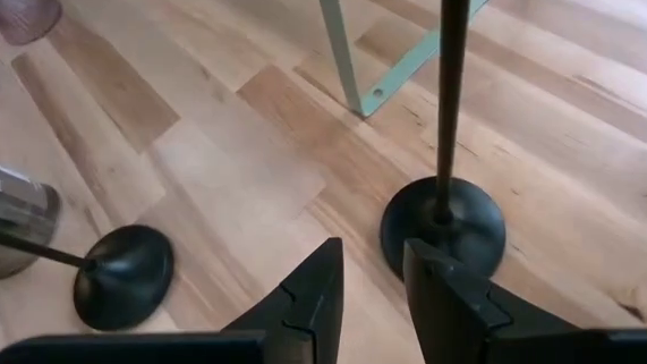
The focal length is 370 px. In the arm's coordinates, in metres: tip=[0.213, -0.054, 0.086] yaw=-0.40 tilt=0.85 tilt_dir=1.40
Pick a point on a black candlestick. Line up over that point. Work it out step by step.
Black candlestick: at (443, 216)
Going straight down, the gripper lands at: (413, 305)
Gap right in the picture ≈ 0.021 m
Gap up in the picture ≈ 0.038 m
Picture right, in the arm's axes = (cos(yaw), sin(yaw)) = (cos(-0.40), sin(-0.40)) = (0.921, -0.389)
Picture up, in the arm's axes = (-sin(yaw), cos(yaw)) = (0.389, 0.921)
Move = gap right · picture right + gap up · picture up = 0.021 · (0.921, -0.389) + 0.038 · (0.389, 0.921) = (0.034, 0.027) m
New position = tip + move = (0.213, -0.054) + (0.034, 0.027) = (0.247, -0.027) m
Distance to move = √(0.034² + 0.027²) = 0.043 m
Lined up already (within 0.02 m)? 0.043 ≥ 0.02, so no
